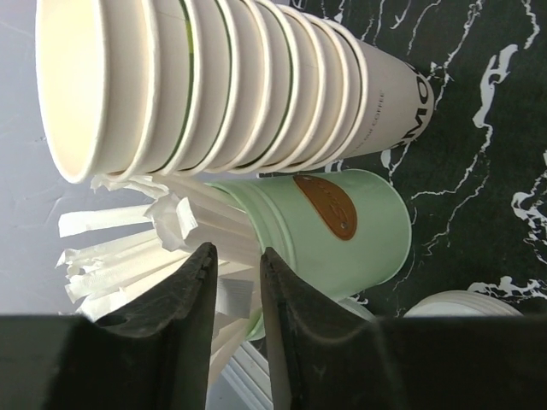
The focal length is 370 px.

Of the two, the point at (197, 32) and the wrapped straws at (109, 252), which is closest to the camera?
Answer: The point at (197, 32).
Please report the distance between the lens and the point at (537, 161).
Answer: 0.240 meters.
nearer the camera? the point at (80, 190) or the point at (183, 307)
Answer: The point at (183, 307).
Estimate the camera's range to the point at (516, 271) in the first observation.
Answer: 0.254 meters.
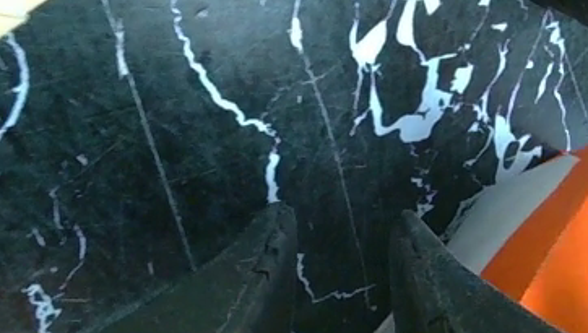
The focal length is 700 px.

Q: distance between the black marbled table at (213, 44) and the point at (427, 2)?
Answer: 0.051 meters.
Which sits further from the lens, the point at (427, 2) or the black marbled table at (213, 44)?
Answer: The point at (427, 2).
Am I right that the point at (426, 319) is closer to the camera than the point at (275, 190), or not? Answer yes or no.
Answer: Yes.
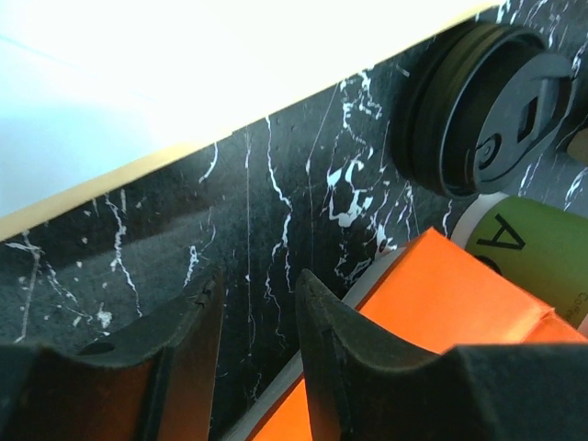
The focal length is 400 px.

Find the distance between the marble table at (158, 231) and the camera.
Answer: 0.158 meters.
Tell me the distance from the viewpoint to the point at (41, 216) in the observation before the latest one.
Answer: 0.121 meters.
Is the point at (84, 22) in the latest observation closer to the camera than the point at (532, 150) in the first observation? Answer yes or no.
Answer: Yes.
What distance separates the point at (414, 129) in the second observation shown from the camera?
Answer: 0.166 meters.
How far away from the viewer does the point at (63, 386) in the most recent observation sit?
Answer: 0.036 meters.
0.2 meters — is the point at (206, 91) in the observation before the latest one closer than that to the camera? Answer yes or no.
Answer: Yes.
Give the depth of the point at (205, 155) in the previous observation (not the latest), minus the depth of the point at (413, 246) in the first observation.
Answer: -0.170 meters.
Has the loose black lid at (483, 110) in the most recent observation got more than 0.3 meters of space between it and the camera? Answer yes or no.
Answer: No.
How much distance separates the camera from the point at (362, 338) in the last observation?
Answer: 0.080 meters.
